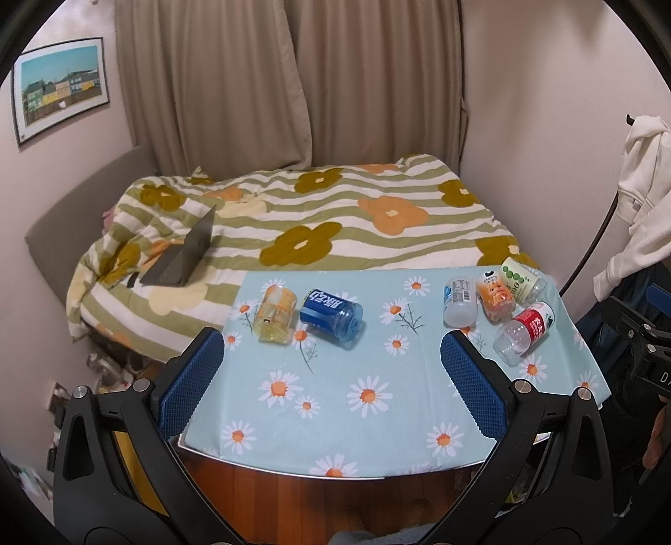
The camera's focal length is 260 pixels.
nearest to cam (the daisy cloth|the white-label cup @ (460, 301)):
the daisy cloth
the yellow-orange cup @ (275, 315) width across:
2.2 inches
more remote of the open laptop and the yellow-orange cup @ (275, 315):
the open laptop
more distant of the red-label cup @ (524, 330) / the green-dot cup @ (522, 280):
the green-dot cup
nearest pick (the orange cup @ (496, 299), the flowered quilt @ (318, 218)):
the orange cup
